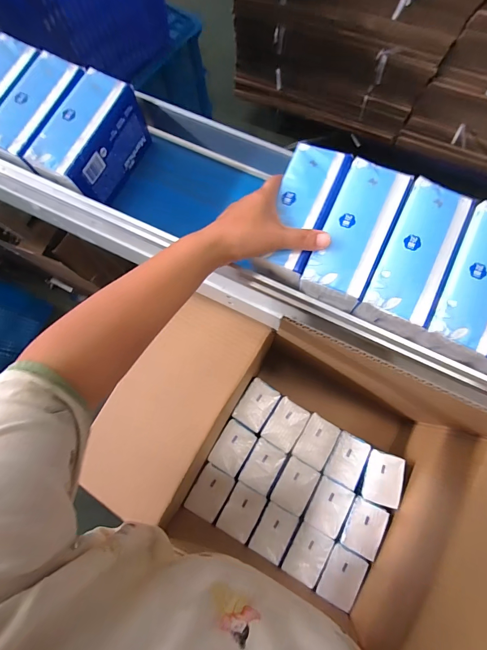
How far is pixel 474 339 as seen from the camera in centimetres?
28.8

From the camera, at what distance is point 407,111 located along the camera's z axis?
1.140 meters

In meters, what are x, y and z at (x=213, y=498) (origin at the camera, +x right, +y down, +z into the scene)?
(-0.055, 0.317, 0.589)

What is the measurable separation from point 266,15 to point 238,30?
0.420ft

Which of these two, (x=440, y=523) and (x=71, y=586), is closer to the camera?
(x=71, y=586)

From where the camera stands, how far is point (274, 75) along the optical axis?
121.2 cm

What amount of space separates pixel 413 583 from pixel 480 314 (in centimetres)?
40.5

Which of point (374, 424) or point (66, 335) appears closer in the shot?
point (66, 335)

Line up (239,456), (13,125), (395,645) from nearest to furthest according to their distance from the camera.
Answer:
(13,125) → (395,645) → (239,456)

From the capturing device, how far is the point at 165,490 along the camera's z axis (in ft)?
1.476

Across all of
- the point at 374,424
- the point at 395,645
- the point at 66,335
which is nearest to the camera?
the point at 66,335

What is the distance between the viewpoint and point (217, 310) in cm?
48.5

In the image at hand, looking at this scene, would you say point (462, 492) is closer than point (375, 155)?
Yes

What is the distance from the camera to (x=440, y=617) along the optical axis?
415mm

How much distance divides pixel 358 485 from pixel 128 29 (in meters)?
1.212

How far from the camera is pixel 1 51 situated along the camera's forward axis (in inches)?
15.68

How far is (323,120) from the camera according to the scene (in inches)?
51.25

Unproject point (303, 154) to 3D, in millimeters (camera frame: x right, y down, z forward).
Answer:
(63, -179, 339)

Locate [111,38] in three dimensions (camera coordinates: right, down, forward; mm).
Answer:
(-338, -732, 826)

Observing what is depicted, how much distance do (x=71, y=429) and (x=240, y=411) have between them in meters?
0.419

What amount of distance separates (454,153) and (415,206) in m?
1.229

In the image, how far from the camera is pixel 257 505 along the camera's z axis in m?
0.585

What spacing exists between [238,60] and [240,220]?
51.16 inches
